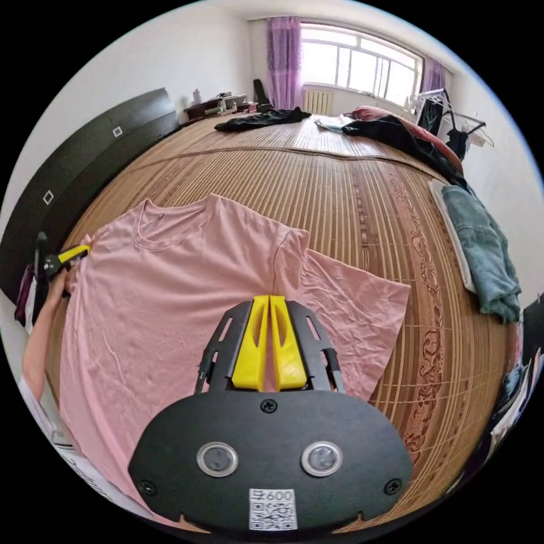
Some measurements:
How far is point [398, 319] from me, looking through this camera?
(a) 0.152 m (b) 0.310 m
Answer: (a) 0.152 m
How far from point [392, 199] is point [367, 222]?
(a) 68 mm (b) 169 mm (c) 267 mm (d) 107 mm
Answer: (d) 107 mm
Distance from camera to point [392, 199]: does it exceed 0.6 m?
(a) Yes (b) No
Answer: (b) No
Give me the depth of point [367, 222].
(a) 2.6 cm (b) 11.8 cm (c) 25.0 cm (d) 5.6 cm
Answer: (c) 25.0 cm
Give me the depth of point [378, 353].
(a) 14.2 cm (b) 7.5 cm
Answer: (a) 14.2 cm
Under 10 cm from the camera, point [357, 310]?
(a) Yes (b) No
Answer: (b) No
